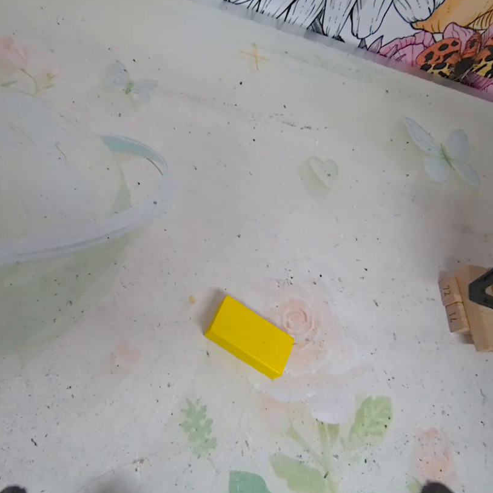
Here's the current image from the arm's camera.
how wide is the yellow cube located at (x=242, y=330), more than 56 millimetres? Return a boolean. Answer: False
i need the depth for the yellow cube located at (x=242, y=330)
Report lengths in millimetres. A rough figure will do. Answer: 293 millimetres
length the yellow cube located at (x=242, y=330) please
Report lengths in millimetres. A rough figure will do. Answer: 61 millimetres
